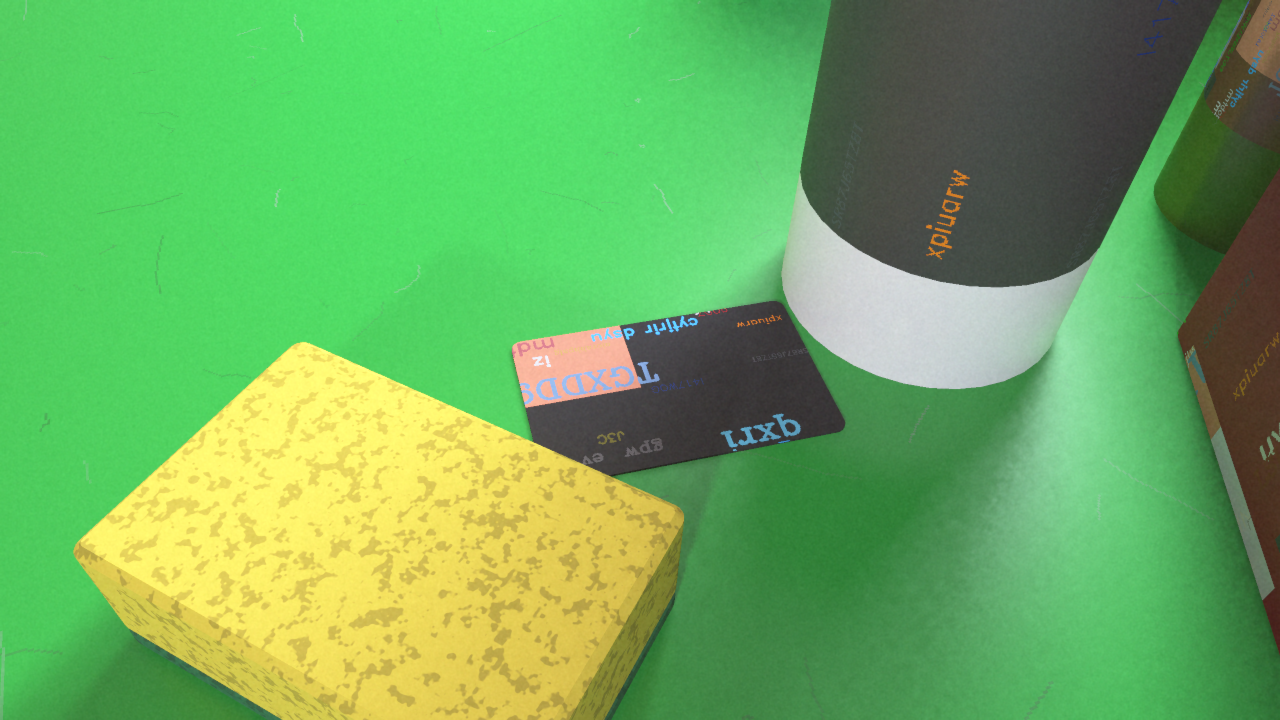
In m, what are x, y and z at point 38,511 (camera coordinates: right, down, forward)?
(-0.151, 0.038, 0.240)

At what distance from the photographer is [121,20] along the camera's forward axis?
41.0cm

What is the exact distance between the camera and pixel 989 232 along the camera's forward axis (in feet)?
0.776

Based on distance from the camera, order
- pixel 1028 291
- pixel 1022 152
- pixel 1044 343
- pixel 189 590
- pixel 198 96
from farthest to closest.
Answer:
pixel 198 96, pixel 1044 343, pixel 1028 291, pixel 1022 152, pixel 189 590

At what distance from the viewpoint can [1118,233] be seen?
332 mm

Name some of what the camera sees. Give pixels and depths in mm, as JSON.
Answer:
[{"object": "card", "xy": [674, 389], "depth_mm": 274}]

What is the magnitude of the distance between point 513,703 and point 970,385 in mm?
169

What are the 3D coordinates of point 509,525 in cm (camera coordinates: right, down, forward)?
(-2.7, 3.4, 19.7)

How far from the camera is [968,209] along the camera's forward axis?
233 millimetres

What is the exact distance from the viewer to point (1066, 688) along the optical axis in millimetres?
217

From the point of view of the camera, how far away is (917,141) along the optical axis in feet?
0.745

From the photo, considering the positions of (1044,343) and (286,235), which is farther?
(286,235)

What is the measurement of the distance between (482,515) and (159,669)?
84 millimetres

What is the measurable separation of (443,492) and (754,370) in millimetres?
111

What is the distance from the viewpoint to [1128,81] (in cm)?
20.9

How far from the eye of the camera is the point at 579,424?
0.264 m

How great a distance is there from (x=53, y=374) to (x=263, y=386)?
3.72 inches

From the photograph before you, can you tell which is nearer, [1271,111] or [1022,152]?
[1022,152]
